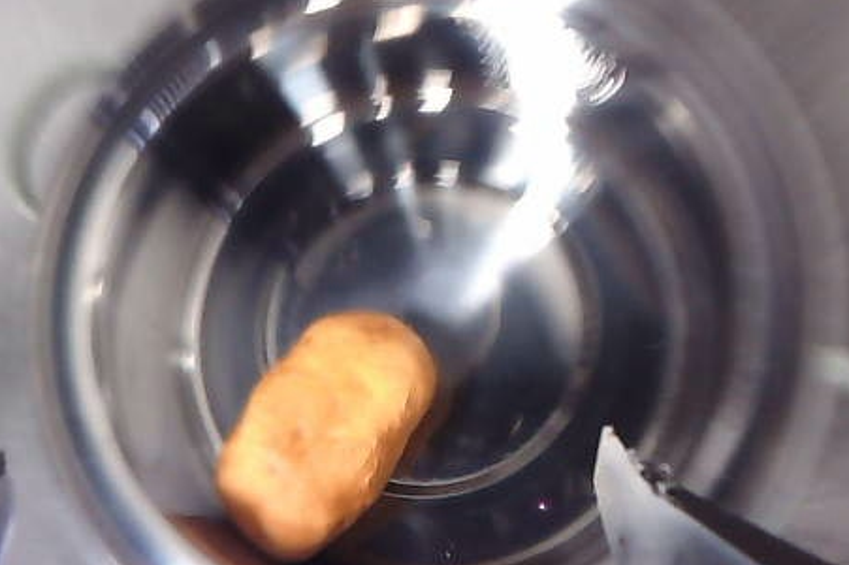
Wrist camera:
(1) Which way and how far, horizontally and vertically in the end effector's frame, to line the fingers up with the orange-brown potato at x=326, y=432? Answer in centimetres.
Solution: 0.5 centimetres to the right / 6.6 centimetres down
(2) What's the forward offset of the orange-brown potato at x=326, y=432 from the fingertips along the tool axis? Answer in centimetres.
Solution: 13.0 centimetres
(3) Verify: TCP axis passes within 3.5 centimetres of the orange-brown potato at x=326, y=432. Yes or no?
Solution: No
